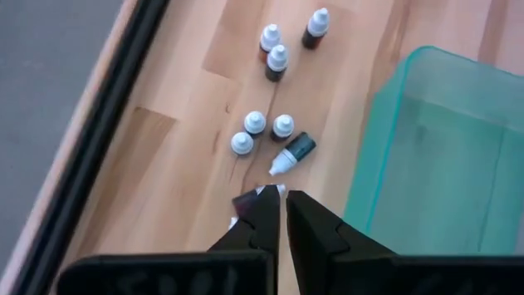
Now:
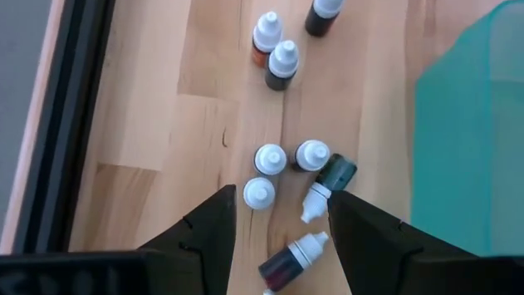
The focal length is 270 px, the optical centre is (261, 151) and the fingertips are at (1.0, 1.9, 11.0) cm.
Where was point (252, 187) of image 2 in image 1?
[238, 136]
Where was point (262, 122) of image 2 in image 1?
[256, 101]
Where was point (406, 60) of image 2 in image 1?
[371, 78]
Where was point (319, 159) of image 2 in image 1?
[285, 126]
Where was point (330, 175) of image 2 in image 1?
[295, 145]
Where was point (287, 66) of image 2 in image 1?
[278, 63]
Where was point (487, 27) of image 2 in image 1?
[406, 64]
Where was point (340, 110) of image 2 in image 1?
[315, 103]
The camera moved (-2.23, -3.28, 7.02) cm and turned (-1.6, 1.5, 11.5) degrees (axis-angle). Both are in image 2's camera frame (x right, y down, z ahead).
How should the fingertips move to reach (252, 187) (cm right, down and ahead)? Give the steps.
In image 1: (238, 136)
Lens distortion: small
With the camera's turn undone = (238, 136) rotated by (1.6, -1.5, -11.5) degrees = (228, 134)
Disparity in y = 134 − 187 = -53 px
Pixels from centre = 134 − 151 = -17 px
Depth = (focal length × move down − pixels from centre × move ahead) / disparity = (270 × (-3.28) − (-17) × 7.02) / (-53) = (-885.6 − (-119.34)) / (-53) = -766.26 / (-53) = 14.5 cm
Right of the camera = (x − centre x) × depth / focal length = (252 − 261) × 14.5 / 270 = -0.5 cm
Down from the camera = (y − centre y) × depth / focal length = (187 − 151) × 14.5 / 270 = 1.9 cm
Offset = (right, down, depth) − fingertips = (-0.5, 1.9, 14.5) − (1.0, 1.9, 11.0) = (-1.5, 0.0, 3.5) cm
Is that point where the fingertips would close? no
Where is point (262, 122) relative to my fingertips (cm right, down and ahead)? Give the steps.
In image 1: (256, 101)
Lens distortion: small
With the camera's turn undone = (256, 101) rotated by (1.6, -1.5, -11.5) degrees = (238, 96)
Disparity in y = 96 − 122 = -26 px
Pixels from centre = 96 − 151 = -55 px
Depth = (focal length × move down − pixels from centre × move ahead) / disparity = (270 × (-3.28) − (-55) × 7.02) / (-26) = (-885.6 − (-386.1)) / (-26) = -499.5 / (-26) = 19.2 cm
Right of the camera = (x − centre x) × depth / focal length = (262 − 261) × 19.2 / 270 = 0.1 cm
Down from the camera = (y − centre y) × depth / focal length = (122 − 151) × 19.2 / 270 = -2.1 cm
Offset = (right, down, depth) − fingertips = (0.1, -2.1, 19.2) − (1.0, 1.9, 11.0) = (-0.9, -4.0, 8.2) cm
Is that point where the fingertips would close? no
